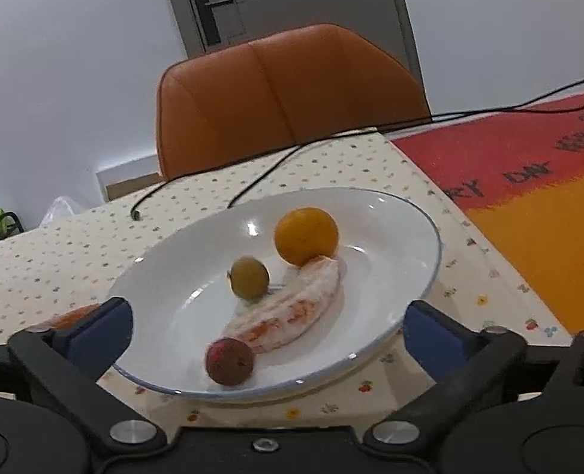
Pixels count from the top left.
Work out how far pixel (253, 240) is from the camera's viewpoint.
34.7 cm
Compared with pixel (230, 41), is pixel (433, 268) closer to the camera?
yep
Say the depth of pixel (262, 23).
158.7 cm
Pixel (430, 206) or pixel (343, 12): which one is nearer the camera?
pixel (430, 206)
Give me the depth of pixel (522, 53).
96.6 cm
